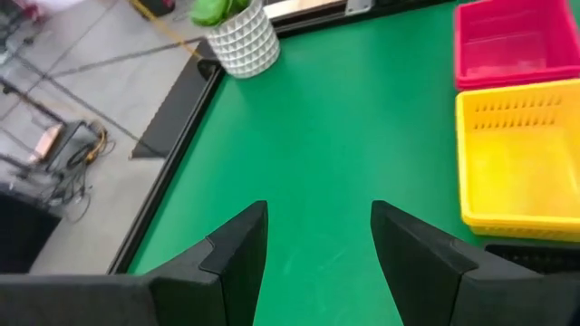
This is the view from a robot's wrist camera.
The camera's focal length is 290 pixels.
Query: pixel <30, 229> or pixel <206, 104> nearer to camera
Result: pixel <206, 104>
Query: What's the depth to pixel <394, 130>? (in cm)
Result: 42.0
Query: Tell me the distance between the camera and pixel <367, 110>. (in cm)
Result: 46.0
Query: I'd like to know which is nearer the camera: pixel <175, 47> or pixel <144, 114>.
Result: pixel <144, 114>
Query: Give me the depth of pixel <365, 267>. (in cm)
Result: 32.9
